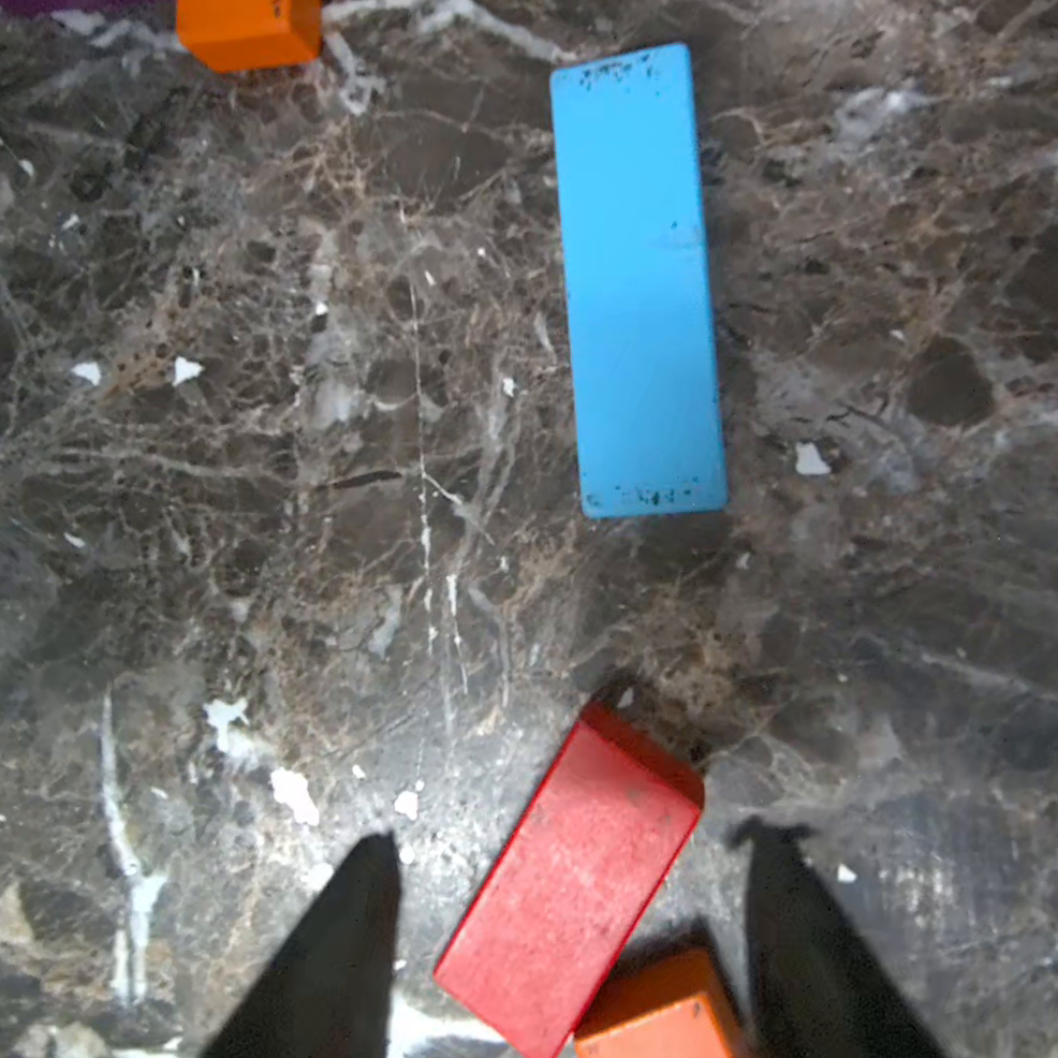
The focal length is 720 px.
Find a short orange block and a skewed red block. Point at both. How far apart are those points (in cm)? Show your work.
Short orange block: pixel (660, 1020), depth ≈ 14.0 cm
Skewed red block: pixel (571, 881), depth ≈ 14.4 cm
Offset in the image plane ≈ 2.9 cm
Depth offset = 14.4 − 14.0 = 0.4 cm
Total distance = √(offset in the image plane² + depth offset²) = √(2.9² + 0.4²) = 2.9 cm
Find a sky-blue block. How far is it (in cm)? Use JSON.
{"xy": [638, 283], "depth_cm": 14.4}
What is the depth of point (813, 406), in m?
0.151
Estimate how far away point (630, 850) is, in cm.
14.2
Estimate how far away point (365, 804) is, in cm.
16.8
